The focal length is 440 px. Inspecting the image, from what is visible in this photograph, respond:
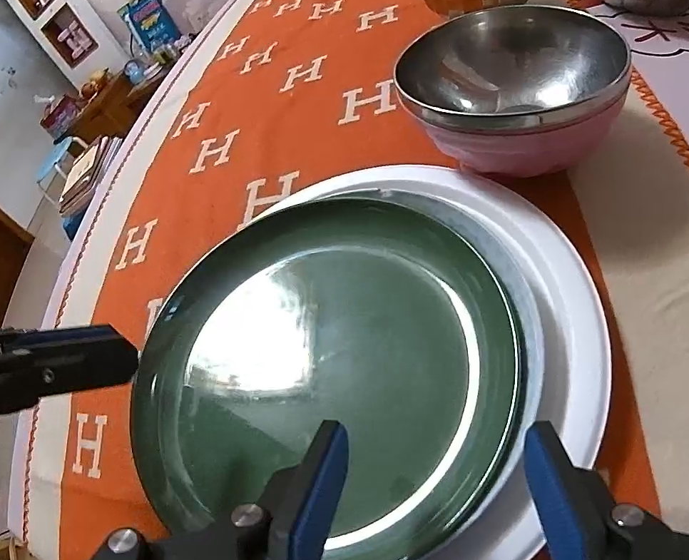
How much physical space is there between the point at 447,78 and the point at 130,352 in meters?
0.21

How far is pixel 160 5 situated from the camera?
1932 millimetres

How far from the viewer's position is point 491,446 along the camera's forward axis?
0.14m

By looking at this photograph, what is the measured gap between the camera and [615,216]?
18.3 cm

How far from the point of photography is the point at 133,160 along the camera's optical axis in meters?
0.47

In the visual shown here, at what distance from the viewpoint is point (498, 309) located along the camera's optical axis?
15.7cm

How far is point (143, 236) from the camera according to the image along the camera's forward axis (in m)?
0.35

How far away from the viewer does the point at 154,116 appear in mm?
523

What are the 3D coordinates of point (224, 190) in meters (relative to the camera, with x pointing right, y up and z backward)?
(-0.096, 0.071, -0.332)

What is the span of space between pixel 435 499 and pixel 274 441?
2.79 inches

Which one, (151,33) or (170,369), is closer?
(170,369)

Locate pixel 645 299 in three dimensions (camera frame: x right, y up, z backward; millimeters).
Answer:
(129, -7, -157)

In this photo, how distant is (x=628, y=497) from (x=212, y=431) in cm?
17.7

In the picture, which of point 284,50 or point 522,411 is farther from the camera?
point 284,50

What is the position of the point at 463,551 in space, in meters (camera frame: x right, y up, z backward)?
(0.037, -0.092, -0.124)

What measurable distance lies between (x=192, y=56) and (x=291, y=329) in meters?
0.61

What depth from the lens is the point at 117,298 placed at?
32.7 centimetres

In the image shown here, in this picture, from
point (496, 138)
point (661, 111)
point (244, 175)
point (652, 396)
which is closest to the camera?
point (652, 396)

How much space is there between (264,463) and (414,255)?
4.29 inches

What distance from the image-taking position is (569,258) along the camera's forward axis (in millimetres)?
162

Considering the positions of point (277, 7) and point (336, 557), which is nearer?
point (336, 557)

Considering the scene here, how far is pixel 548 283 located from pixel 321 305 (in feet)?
0.33

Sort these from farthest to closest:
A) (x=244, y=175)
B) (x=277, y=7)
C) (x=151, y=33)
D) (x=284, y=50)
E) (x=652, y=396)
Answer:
1. (x=151, y=33)
2. (x=277, y=7)
3. (x=284, y=50)
4. (x=244, y=175)
5. (x=652, y=396)
